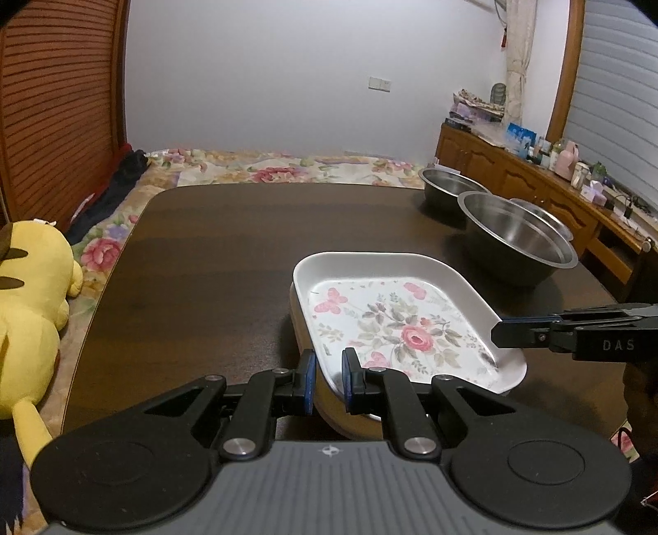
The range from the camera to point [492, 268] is 33 cm.
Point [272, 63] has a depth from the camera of 164 cm.
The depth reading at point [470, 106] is 184 cm.
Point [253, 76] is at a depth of 167 cm.
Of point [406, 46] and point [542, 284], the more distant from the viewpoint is point [406, 46].
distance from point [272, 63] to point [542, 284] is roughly 210 cm
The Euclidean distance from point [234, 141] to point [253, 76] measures 50 cm.
